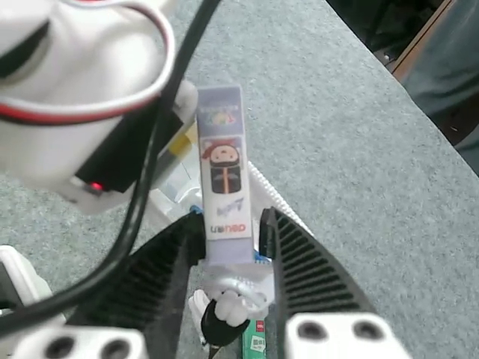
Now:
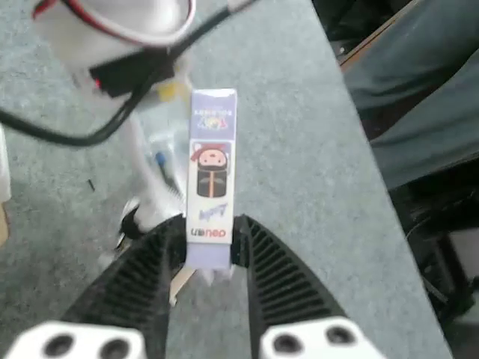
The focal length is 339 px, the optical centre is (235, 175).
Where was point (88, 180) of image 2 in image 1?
hidden
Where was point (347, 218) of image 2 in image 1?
[466, 260]
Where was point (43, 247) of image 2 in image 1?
out of view
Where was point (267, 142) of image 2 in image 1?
[339, 191]
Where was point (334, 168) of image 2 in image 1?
[430, 201]
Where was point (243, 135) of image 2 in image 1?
[310, 190]
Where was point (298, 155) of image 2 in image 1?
[381, 197]
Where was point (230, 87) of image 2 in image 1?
[282, 140]
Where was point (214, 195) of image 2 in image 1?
moved
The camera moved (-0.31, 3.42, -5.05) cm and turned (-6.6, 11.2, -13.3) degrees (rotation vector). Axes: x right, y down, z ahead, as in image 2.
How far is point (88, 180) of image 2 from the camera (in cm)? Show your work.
Same point in image 1: hidden, so can't triangulate
Depth by eye ≈ 33.4 cm
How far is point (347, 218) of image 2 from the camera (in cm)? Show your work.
Same point in image 1: (466, 260)
Lens distortion: small
With the camera's turn undone = (466, 260) rotated by (6.6, -11.2, 13.3) degrees = (358, 251)
Disparity in y = 251 − 218 = 33 px
Pixels from centre = 251 − 175 = 76 px
Depth = (focal length × move down − pixels from centre × move ahead) / disparity = (339 × 3.42 − 76 × (-5.05)) / 33 = (1159.38 − (-383.8)) / 33 = 1543.18 / 33 = 46.8 cm
